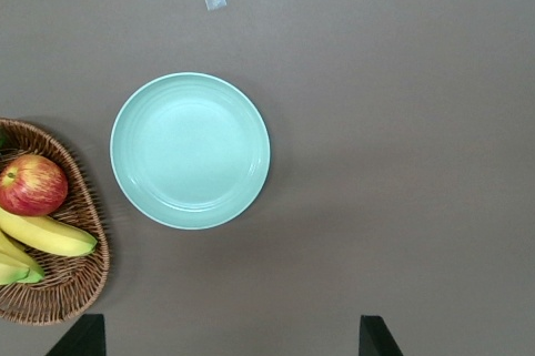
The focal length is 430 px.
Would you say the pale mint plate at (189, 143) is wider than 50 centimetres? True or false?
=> False.
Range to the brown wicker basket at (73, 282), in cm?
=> 57.1 centimetres.
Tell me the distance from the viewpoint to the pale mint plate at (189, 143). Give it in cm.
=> 54.4 centimetres.
